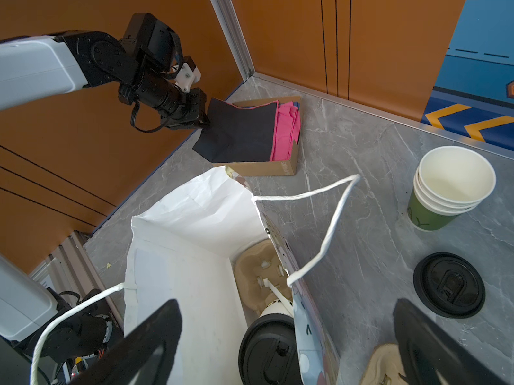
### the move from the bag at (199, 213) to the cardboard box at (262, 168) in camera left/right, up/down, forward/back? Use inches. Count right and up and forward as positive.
1.9, 2.9, 9.9

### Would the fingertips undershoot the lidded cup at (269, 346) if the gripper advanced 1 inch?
Yes.

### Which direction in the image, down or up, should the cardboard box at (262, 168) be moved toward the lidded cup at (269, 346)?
down

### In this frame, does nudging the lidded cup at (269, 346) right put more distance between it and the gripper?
No.

